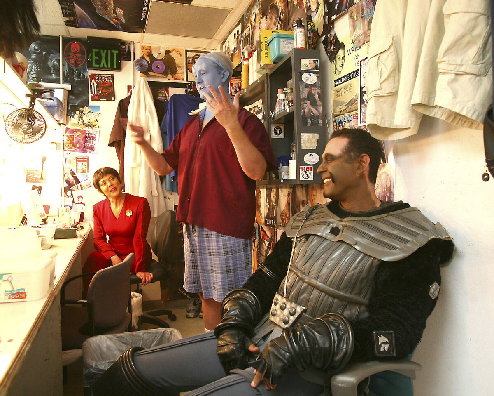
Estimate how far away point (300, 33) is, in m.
2.062
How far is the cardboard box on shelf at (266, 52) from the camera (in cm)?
225.4
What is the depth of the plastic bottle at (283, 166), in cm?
225.5
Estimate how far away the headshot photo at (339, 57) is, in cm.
193.6
